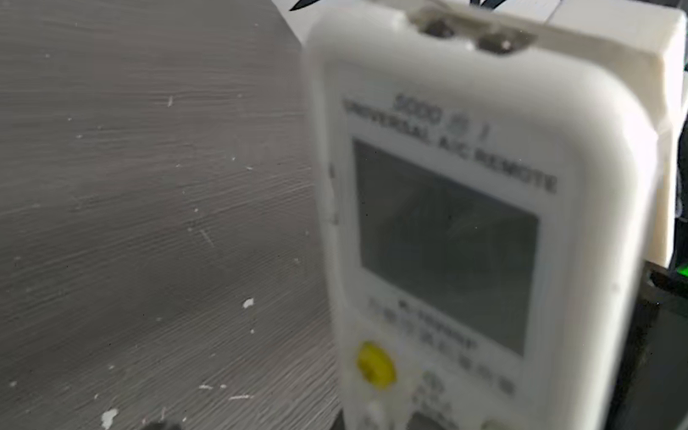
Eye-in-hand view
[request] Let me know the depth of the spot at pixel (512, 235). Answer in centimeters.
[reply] That's 7.0cm.
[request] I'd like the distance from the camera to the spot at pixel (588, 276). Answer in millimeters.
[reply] Depth: 65mm.
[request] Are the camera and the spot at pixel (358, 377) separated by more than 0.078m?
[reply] Yep.
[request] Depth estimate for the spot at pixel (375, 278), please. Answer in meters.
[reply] Its depth is about 0.092m.
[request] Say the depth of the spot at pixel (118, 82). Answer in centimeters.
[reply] Estimated at 49.9cm.
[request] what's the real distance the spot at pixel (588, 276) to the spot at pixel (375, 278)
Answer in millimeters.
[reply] Around 36mm.
